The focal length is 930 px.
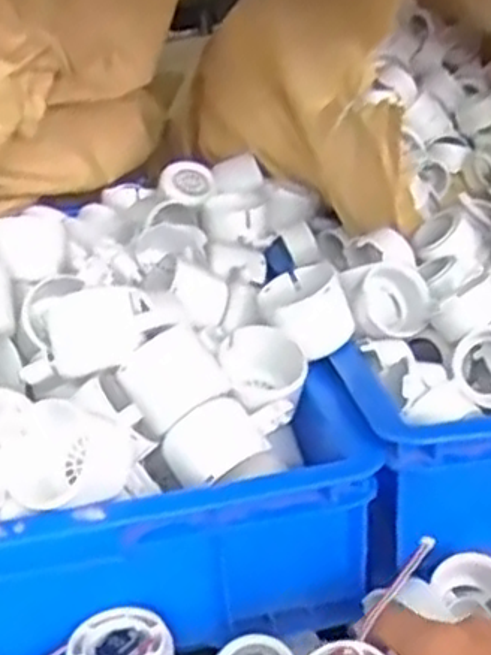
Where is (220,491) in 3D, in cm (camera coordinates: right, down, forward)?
(-1.4, 9.3, 52.2)

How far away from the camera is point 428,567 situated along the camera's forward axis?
1.852 feet

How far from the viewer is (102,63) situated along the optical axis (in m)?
0.95

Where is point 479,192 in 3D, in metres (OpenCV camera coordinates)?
(0.226, -0.131, 0.893)

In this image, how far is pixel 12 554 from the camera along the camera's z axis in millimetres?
498

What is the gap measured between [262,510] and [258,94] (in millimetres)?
482

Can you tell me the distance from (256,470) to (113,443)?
0.305 ft

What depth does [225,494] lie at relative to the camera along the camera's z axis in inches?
20.59

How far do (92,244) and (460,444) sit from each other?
34.1 cm

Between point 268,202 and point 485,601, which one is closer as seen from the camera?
point 485,601

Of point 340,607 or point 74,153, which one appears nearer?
point 340,607

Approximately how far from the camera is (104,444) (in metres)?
0.52

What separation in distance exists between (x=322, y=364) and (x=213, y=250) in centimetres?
15.6

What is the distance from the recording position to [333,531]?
54.3cm

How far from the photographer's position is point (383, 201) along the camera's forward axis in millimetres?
720

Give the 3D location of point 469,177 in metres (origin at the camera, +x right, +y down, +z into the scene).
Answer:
(0.221, -0.148, 0.915)

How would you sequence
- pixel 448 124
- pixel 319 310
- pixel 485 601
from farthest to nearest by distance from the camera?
1. pixel 448 124
2. pixel 319 310
3. pixel 485 601

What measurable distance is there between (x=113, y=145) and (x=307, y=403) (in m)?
0.49

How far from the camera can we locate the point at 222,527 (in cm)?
52.6

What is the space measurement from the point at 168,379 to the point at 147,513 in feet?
0.32

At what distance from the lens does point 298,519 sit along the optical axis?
53.6 cm

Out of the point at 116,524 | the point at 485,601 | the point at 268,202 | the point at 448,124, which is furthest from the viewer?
the point at 448,124

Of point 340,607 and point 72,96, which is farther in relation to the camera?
point 72,96
